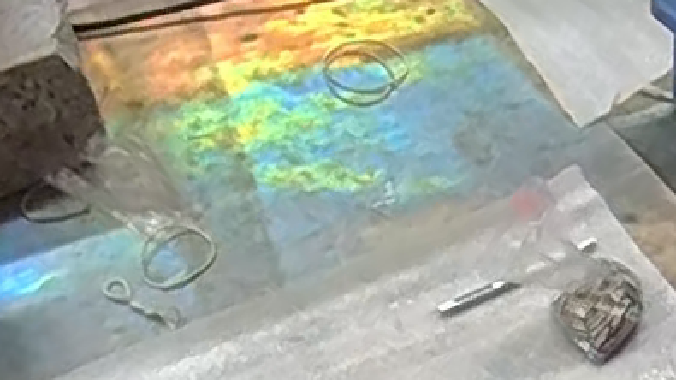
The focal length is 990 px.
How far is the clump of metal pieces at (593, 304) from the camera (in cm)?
47.4
